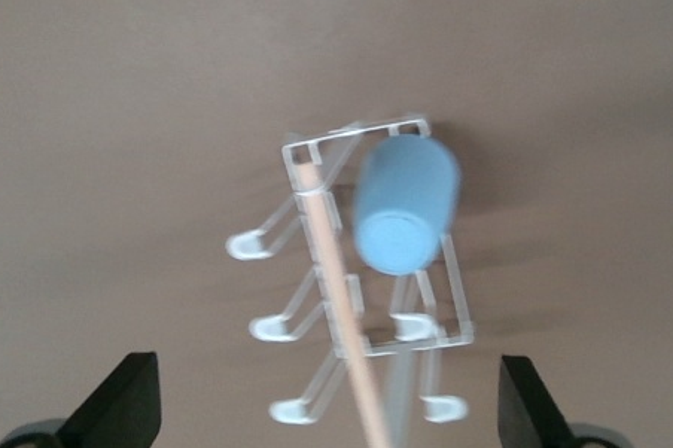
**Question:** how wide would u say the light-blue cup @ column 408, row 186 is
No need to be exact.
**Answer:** 7 cm.

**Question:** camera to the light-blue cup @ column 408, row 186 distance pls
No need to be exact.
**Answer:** 40 cm.

